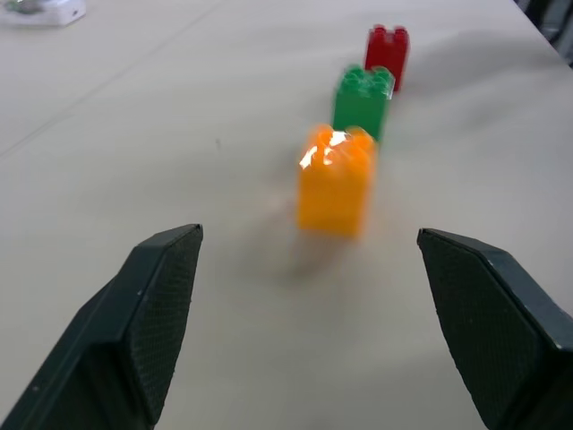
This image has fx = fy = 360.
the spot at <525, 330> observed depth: 0.060 metres
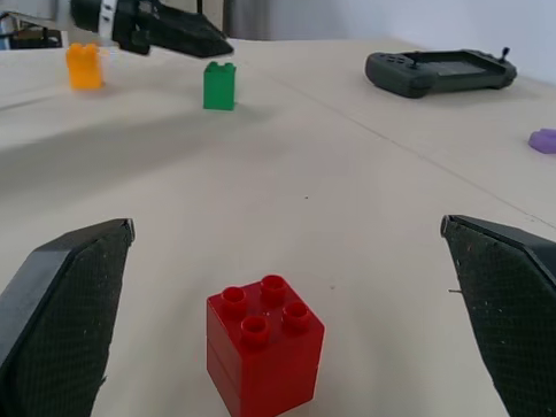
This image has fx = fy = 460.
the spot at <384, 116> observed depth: 0.473 metres
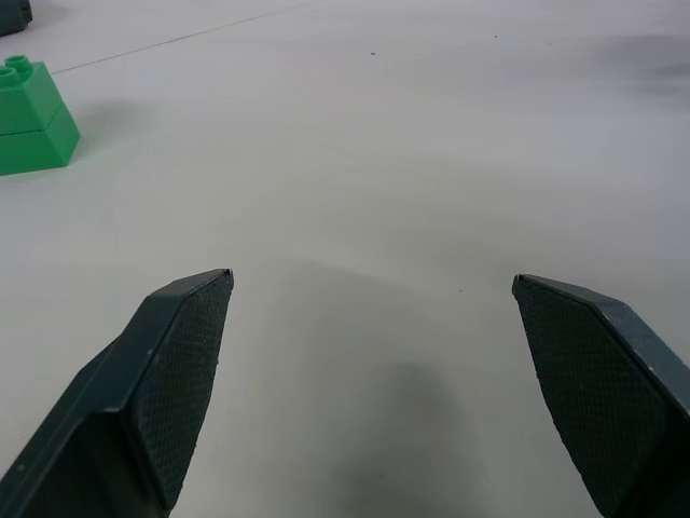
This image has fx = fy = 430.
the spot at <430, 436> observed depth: 0.101 metres
